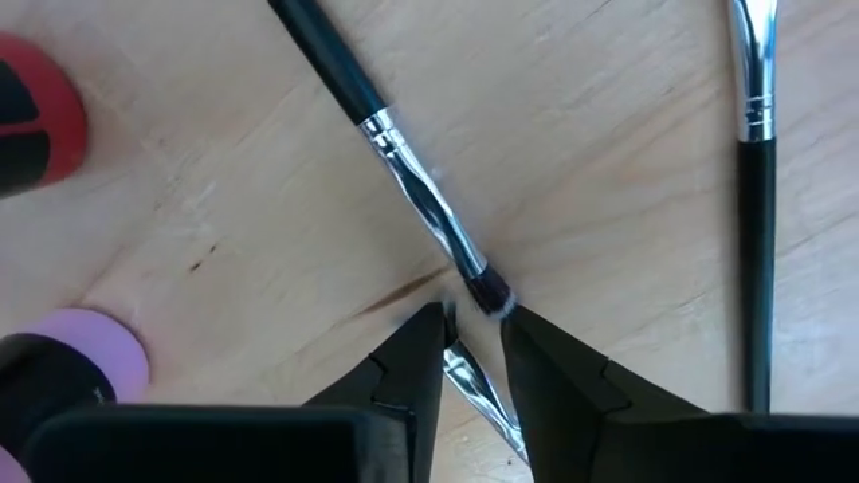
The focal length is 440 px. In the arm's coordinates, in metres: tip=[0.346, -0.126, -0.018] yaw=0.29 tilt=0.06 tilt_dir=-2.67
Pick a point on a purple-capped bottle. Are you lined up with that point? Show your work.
Purple-capped bottle: at (81, 354)
Going straight down, the gripper lands at: (473, 321)
Offset right in the image ≈ -0.095 m
Offset up in the image ≈ -0.004 m
Image right, in the arm's axes = (cos(yaw), sin(yaw)) = (cos(0.29), sin(0.29)) = (0.958, 0.286)
Image up, in the arm's axes = (-sin(yaw), cos(yaw)) = (-0.286, 0.958)
Move = offset right × image right + offset up × image up = -0.095 × (0.958, 0.286) + (-0.004) × (-0.286, 0.958) = (-0.090, -0.031) m
New position = tip + move = (0.346, -0.126) + (-0.090, -0.031) = (0.256, -0.157) m
Distance to move = √((-0.090)² + (-0.031)²) = 0.095 m
Lined up (within 0.02 m)? 0.095 ≥ 0.02, so no
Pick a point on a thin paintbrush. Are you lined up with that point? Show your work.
Thin paintbrush: at (473, 383)
Going straight down, the gripper lands at: (473, 321)
Offset right in the image ≈ 0.000 m
Offset up in the image ≈ -0.014 m
Image right, in the arm's axes = (cos(yaw), sin(yaw)) = (cos(0.29), sin(0.29)) = (0.958, 0.286)
Image up, in the arm's axes = (-sin(yaw), cos(yaw)) = (-0.286, 0.958)
Move = offset right × image right + offset up × image up = 0.000 × (0.958, 0.286) + (-0.014) × (-0.286, 0.958) = (0.004, -0.013) m
New position = tip + move = (0.346, -0.126) + (0.004, -0.013) = (0.350, -0.139) m
Distance to move = √(0.004² + (-0.013)²) = 0.014 m
Lined up (within 0.02 m)? 0.014 < 0.02, so yes
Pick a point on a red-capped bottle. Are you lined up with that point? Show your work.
Red-capped bottle: at (39, 113)
Going straight down, the gripper lands at: (473, 321)
Offset right in the image ≈ -0.085 m
Offset up in the image ≈ 0.052 m
Image right, in the arm's axes = (cos(yaw), sin(yaw)) = (cos(0.29), sin(0.29)) = (0.958, 0.286)
Image up, in the arm's axes = (-sin(yaw), cos(yaw)) = (-0.286, 0.958)
Move = offset right × image right + offset up × image up = -0.085 × (0.958, 0.286) + 0.052 × (-0.286, 0.958) = (-0.096, 0.026) m
New position = tip + move = (0.346, -0.126) + (-0.096, 0.026) = (0.250, -0.100) m
Distance to move = √((-0.096)² + 0.026²) = 0.099 m
Lined up (within 0.02 m)? 0.099 ≥ 0.02, so no
